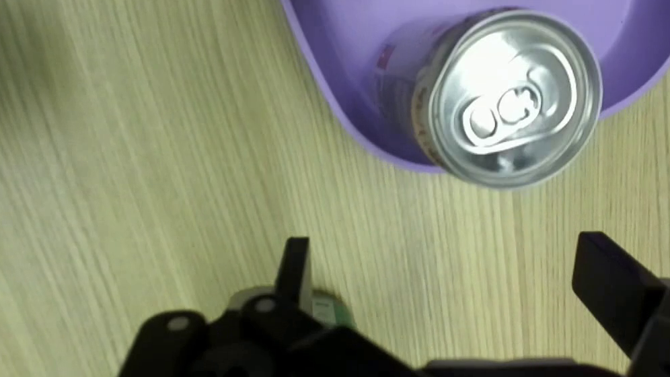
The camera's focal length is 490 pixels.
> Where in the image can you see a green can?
<331, 310>
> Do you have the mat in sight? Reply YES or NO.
NO
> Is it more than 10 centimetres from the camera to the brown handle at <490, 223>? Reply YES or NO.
no brown handle in this image
